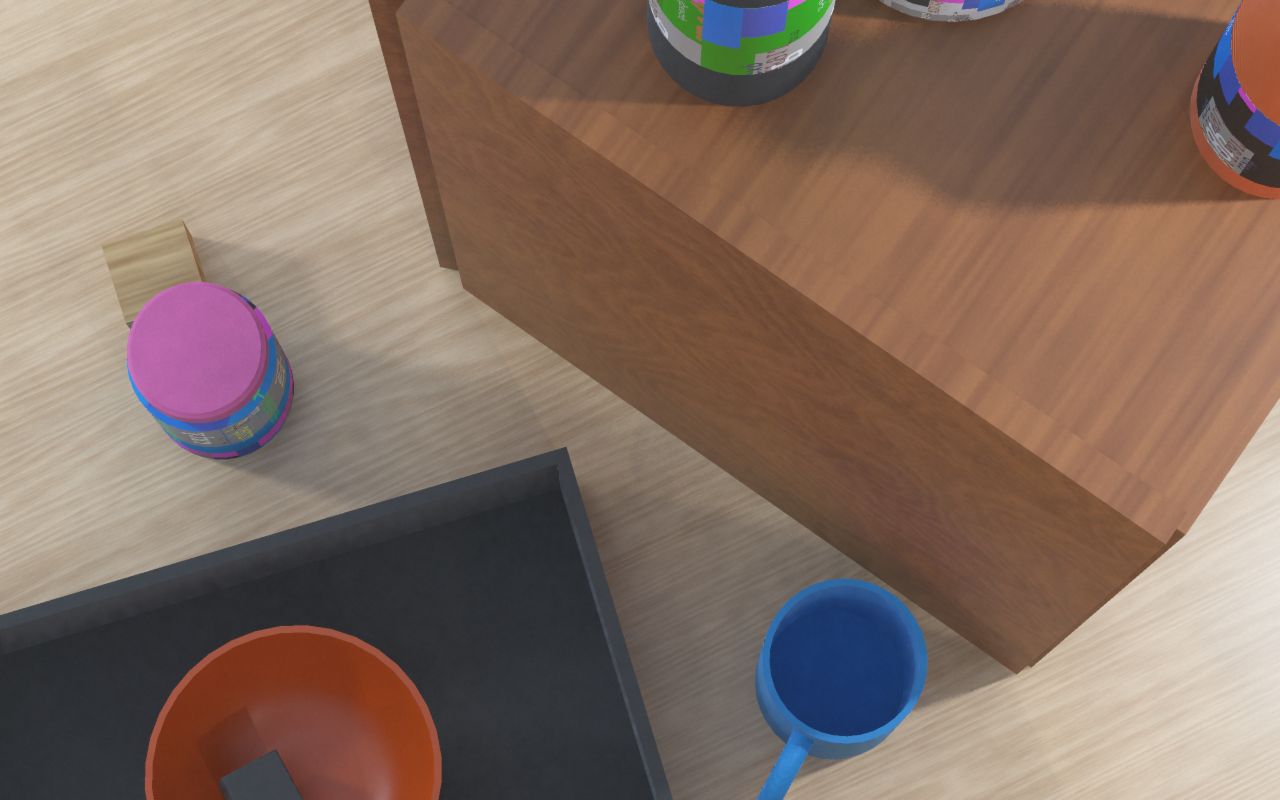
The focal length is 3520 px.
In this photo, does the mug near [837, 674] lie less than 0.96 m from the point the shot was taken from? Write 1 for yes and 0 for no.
0
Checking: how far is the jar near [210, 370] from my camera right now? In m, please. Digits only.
1.48
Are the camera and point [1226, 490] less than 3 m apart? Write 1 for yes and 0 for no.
1
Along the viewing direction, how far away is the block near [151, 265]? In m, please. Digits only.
1.56
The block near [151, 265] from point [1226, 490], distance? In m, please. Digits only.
0.49
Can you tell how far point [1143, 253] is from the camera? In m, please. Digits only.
1.14
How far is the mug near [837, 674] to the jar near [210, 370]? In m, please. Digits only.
0.31
